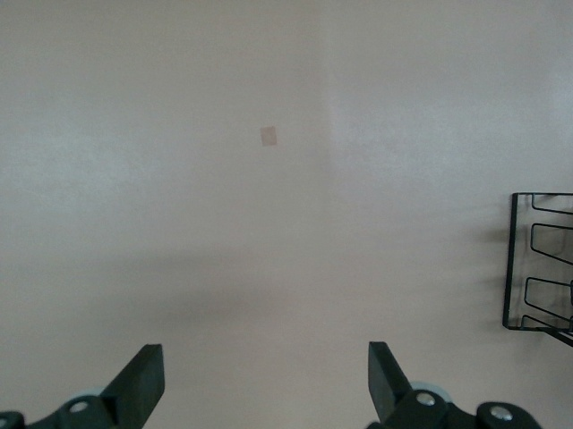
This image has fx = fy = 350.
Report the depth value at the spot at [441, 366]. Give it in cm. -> 58.1
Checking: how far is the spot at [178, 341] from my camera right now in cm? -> 59.3
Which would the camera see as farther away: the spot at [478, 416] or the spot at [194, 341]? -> spot at [194, 341]
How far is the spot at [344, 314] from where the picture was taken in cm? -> 58.0
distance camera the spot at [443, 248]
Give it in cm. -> 56.7
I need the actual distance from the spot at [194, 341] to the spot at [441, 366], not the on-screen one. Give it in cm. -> 42.1
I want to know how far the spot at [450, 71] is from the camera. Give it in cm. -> 54.5
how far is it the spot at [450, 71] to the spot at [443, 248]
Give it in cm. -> 28.2
